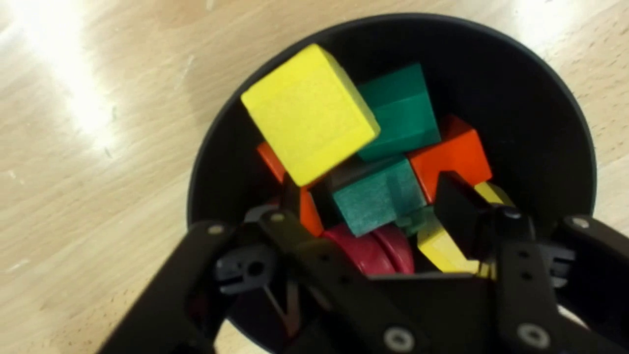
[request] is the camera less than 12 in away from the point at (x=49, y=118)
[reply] yes
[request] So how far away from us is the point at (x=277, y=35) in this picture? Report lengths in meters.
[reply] 0.184 m
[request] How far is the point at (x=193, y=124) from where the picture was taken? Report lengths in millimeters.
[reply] 200 mm
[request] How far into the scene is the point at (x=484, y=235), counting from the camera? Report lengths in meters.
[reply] 0.130 m
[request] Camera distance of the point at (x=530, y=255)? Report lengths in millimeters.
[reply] 94 mm
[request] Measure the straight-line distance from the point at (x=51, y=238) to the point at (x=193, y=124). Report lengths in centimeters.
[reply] 12.0 cm
